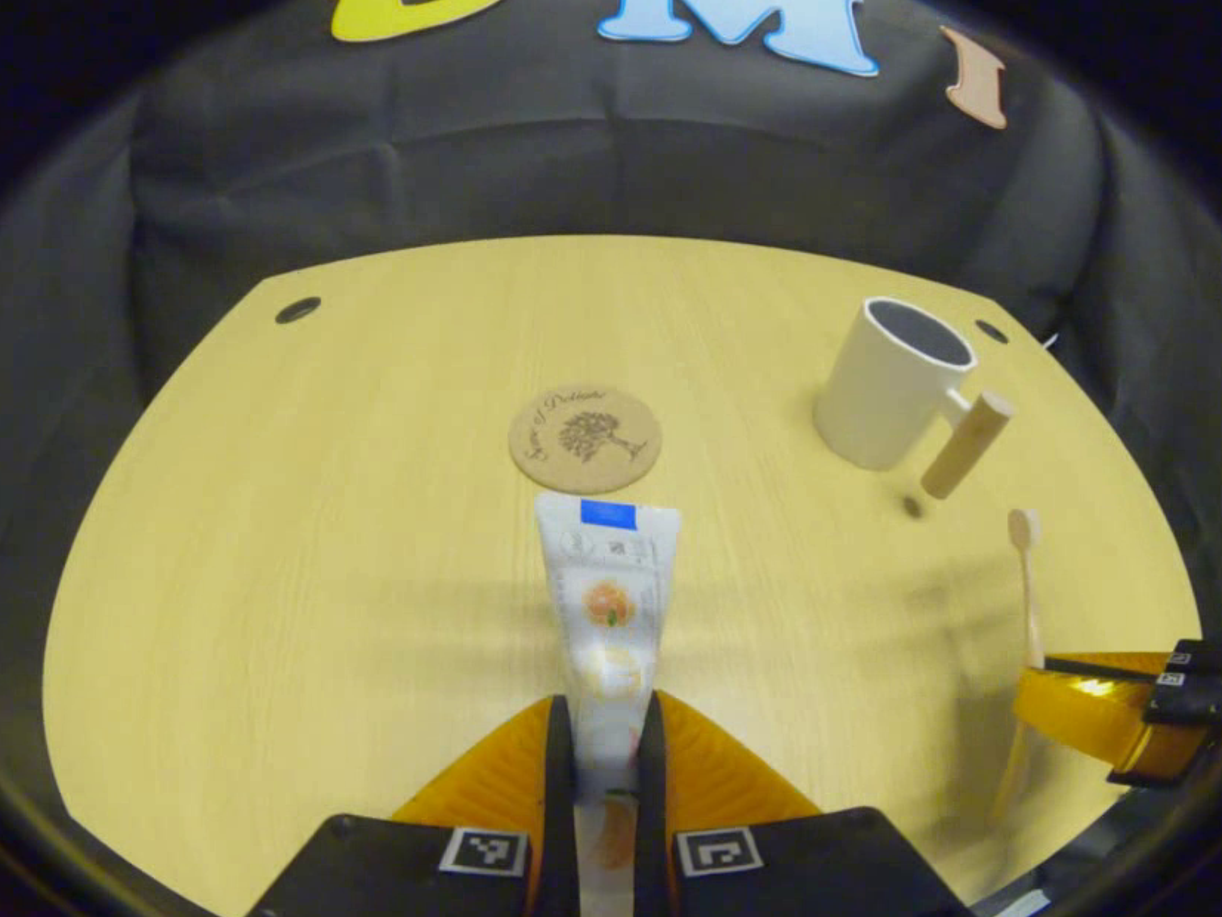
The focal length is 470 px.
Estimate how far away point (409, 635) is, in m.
0.204
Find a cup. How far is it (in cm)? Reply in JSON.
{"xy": [904, 361], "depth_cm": 21.2}
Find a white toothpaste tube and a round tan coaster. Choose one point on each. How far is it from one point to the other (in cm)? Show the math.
White toothpaste tube: pixel (608, 664), depth ≈ 11.8 cm
Round tan coaster: pixel (582, 440), depth ≈ 27.8 cm
Gap across the image ≈ 9.4 cm
Depth gap = 27.8 − 11.8 = 16.0 cm
Straight-line distance = √(gap across the image² + depth gap²) = √(9.4² + 16.0²) = 18.6 cm
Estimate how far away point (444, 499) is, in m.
0.251
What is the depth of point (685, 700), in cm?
19.3
